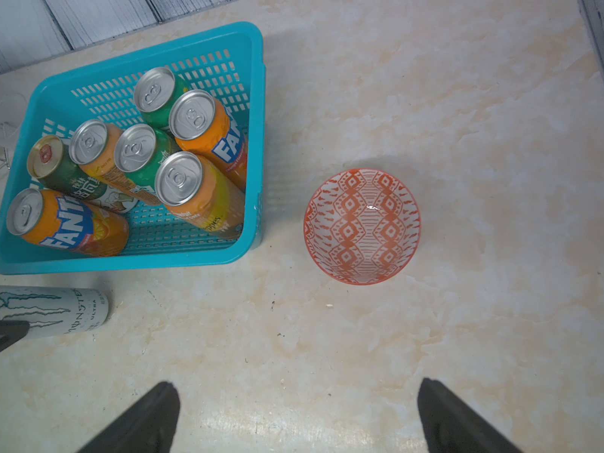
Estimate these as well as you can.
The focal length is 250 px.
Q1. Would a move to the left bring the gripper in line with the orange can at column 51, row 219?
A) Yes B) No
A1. A

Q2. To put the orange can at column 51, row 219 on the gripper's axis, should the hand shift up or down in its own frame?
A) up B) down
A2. B

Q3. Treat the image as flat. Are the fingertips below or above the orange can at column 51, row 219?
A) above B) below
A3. B

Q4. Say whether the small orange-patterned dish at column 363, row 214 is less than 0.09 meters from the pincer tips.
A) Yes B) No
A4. B

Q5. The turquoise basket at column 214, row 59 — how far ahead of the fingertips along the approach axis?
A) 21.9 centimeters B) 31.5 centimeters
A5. B

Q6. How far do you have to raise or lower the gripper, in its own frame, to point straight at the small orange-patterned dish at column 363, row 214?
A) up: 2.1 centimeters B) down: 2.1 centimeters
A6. B

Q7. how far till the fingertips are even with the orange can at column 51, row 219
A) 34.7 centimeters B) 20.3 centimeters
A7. B

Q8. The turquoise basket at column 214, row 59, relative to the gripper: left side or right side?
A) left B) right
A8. A

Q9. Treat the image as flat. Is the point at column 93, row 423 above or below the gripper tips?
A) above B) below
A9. B

